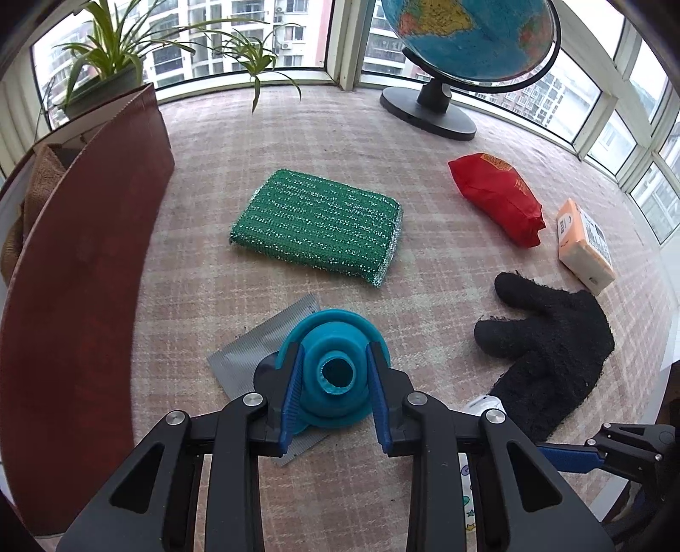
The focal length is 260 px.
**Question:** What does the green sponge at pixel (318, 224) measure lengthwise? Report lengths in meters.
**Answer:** 0.113

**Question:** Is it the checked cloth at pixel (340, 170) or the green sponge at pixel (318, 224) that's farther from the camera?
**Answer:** checked cloth

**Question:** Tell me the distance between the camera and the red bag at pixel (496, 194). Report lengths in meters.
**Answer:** 0.208

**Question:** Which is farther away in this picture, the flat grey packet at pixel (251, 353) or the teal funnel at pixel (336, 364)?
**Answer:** flat grey packet

